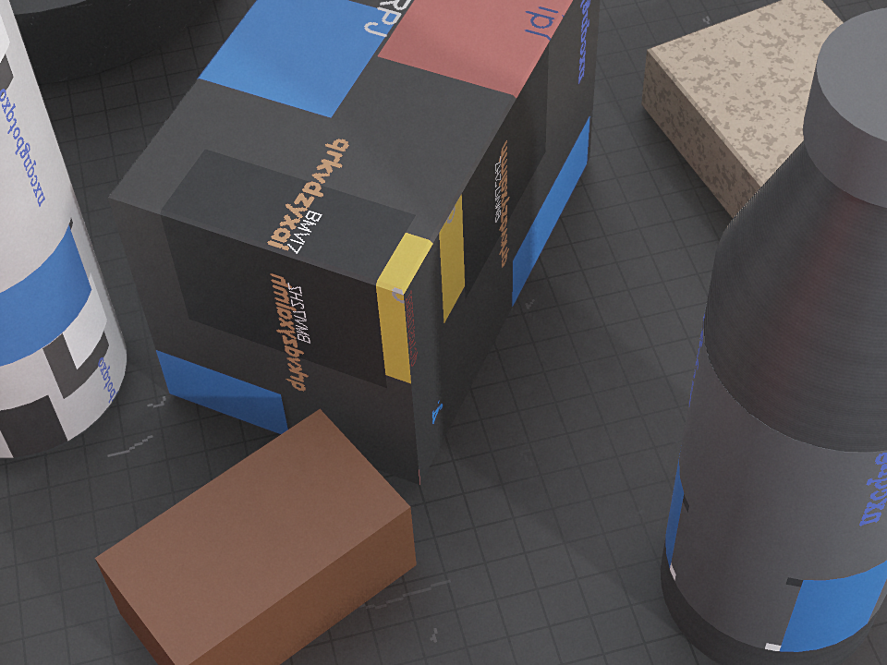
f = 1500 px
viewer distance to the block seen at (263,553) (inches) = 12.8
more distant of the spot at (187,338) / the spot at (839,435) = spot at (187,338)
the spot at (519,63) distance to camera (inches) = 13.5
the spot at (139,382) rearward offset from the box seen at (358,208) (inches) = 2.7
the spot at (662,186) z distance from camera (inches) = 16.6
distance from camera to the spot at (271,99) (inches) = 13.3
viewer distance to the spot at (342,120) (inches) = 13.1
